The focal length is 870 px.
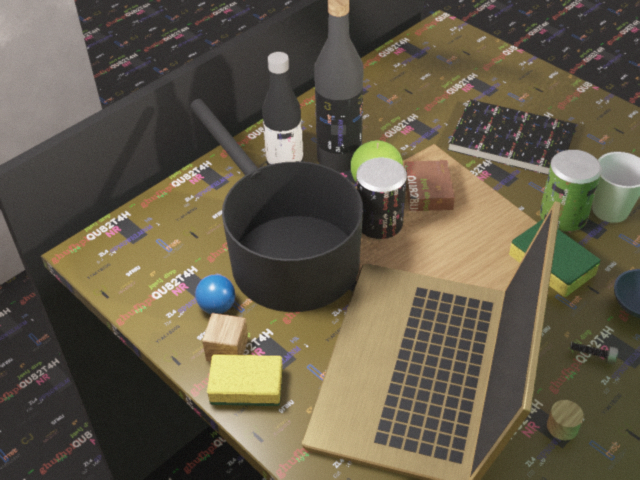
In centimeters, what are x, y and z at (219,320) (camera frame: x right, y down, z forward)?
(-13.7, 11.0, 117.8)

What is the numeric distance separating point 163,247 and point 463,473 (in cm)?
57.3

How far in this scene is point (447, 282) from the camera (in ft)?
4.142

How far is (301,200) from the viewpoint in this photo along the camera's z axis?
1.348 metres

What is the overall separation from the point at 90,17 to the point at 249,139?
209.9 cm

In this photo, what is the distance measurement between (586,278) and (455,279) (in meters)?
0.189

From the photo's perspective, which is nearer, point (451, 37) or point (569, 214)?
point (569, 214)

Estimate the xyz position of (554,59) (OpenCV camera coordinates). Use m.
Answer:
(0.838, -0.645, 3.095)

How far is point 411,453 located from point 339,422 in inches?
3.92

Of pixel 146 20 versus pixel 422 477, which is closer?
pixel 422 477

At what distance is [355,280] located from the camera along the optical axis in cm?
128.5

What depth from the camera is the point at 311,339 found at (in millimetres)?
1212

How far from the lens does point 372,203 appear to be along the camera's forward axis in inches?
50.47

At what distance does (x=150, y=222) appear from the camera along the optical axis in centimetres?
137.6

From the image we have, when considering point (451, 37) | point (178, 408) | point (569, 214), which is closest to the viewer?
point (569, 214)

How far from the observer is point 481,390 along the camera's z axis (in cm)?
113.5

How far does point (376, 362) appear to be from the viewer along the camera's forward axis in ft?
3.834
